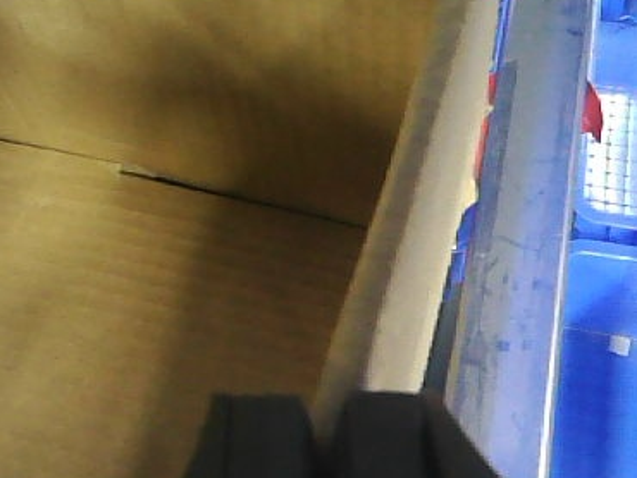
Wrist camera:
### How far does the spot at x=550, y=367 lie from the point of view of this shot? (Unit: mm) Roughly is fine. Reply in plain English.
It's roughly 315 mm from the lens.

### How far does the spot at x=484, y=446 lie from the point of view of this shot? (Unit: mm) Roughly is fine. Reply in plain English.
It's roughly 302 mm from the lens.

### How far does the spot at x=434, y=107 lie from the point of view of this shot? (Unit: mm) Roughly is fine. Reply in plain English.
It's roughly 150 mm from the lens.

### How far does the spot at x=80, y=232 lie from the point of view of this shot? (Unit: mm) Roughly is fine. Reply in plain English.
It's roughly 348 mm from the lens.

